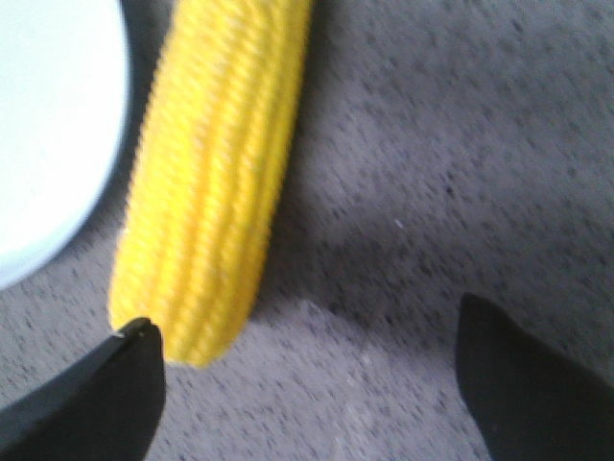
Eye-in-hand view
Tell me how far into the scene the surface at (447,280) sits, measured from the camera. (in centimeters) 18.6
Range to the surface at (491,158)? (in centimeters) 18.1
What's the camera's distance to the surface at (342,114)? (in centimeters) 18.7
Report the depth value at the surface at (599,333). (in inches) 7.1
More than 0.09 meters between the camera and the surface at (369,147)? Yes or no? Yes
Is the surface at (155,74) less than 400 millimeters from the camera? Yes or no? Yes
